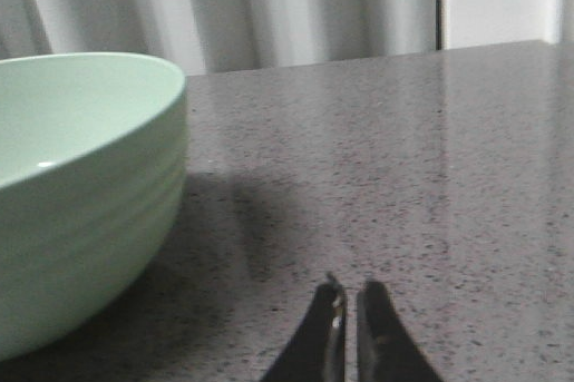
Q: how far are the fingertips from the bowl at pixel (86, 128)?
260 mm
